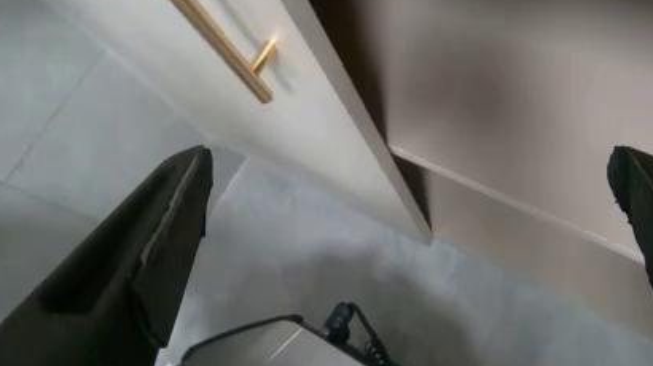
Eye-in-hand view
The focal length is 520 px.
Operator: In this image, which is closer: point (273,260) or point (470,279)?
Robot: point (470,279)
Operator: In this image, which is closer: point (520,177) or point (392,231)?
Robot: point (520,177)
Operator: In this image, which is closer: point (27,132) or point (363,253)?
Robot: point (27,132)
Operator: From the camera, how far is point (411,344)? Answer in centimeters. A rough figure will do.
Robot: 79 centimetres
